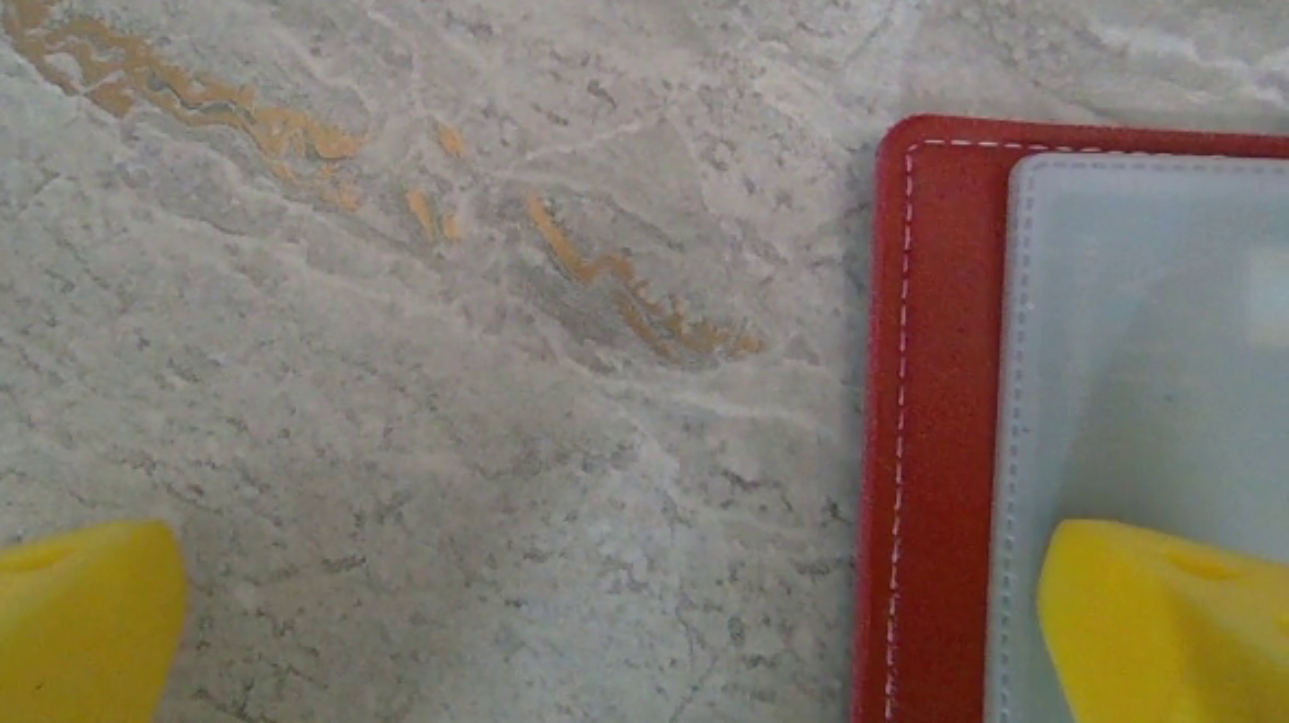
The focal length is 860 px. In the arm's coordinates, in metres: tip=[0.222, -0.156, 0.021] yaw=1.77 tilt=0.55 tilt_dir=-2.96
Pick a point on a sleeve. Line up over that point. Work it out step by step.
Sleeve: at (1136, 358)
Spot straight below the gripper: (609, 551)
Error right in the image: about 0.061 m
Error up in the image: about 0.022 m
Image right, in the arm's axes = (cos(yaw), sin(yaw)) = (cos(1.77), sin(1.77)) = (-0.198, 0.980)
Image up, in the arm's axes = (-sin(yaw), cos(yaw)) = (-0.980, -0.198)
Move = error right * image right + error up * image up = 0.061 * (-0.198, 0.980) + 0.022 * (-0.980, -0.198) = (-0.034, 0.055) m
Target = tip + move = (0.222, -0.156) + (-0.034, 0.055) = (0.188, -0.101) m
Length of the move = sqrt((-0.034)^2 + 0.055^2) = 0.065 m
Already lined up (within 0.02 m)? 0.065 >= 0.02, so no
